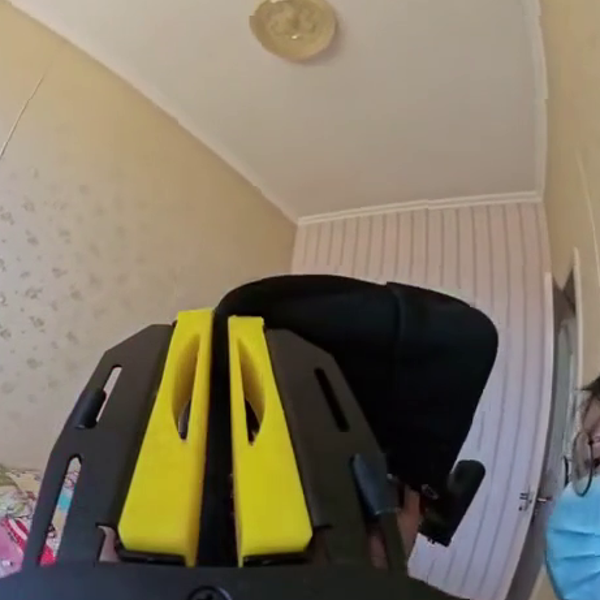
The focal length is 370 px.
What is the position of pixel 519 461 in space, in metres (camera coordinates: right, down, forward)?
(1.544, 1.040, 2.159)

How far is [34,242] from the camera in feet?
5.13

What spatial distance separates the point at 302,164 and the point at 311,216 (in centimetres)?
79.0

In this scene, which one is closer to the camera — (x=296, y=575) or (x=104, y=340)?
(x=296, y=575)

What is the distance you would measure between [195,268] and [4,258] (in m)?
1.31

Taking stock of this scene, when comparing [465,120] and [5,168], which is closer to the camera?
[5,168]

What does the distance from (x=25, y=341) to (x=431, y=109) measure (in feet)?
8.63

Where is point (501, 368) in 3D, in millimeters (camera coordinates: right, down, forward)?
(1441, 455, 2410)

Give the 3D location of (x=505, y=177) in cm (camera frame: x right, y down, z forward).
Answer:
(152.5, -88.4, 244.2)

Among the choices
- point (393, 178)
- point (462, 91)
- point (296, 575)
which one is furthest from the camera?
point (393, 178)

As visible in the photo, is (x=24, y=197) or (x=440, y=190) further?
(x=440, y=190)

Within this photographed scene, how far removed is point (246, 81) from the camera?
6.534ft

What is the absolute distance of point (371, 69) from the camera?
5.981ft

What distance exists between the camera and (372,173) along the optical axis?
275.6 centimetres

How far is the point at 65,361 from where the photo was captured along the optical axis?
170.9 centimetres

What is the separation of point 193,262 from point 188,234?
197mm

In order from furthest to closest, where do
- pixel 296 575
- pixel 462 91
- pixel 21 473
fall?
pixel 462 91
pixel 21 473
pixel 296 575

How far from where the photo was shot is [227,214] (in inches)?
109.98

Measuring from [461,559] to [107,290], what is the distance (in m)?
2.99

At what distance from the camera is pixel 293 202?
3.31 metres

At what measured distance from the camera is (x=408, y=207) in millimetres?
3096

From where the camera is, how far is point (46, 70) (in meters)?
1.52

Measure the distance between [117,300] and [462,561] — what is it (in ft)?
9.65
